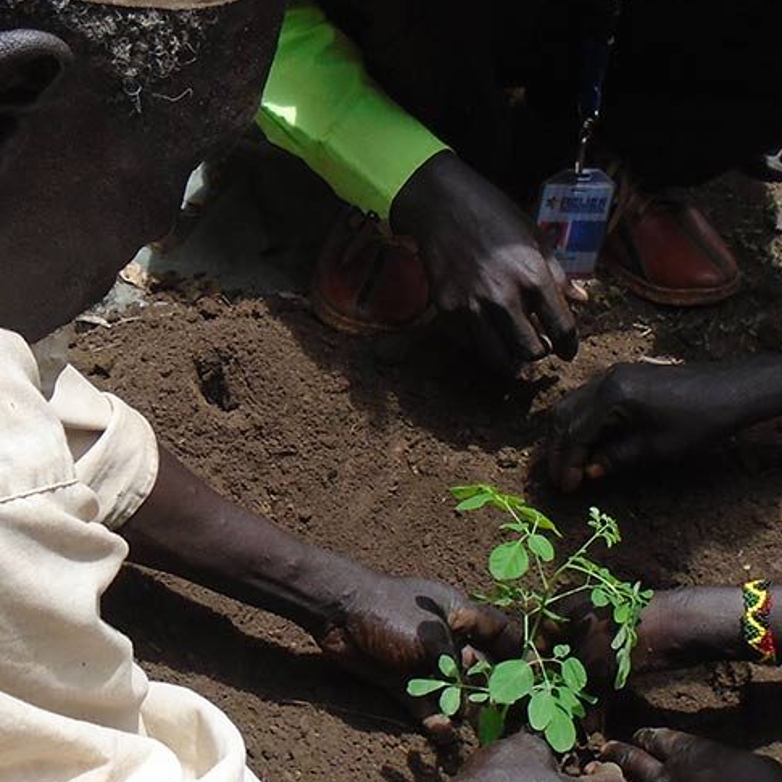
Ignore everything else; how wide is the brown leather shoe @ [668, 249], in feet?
roughly 0.3 ft
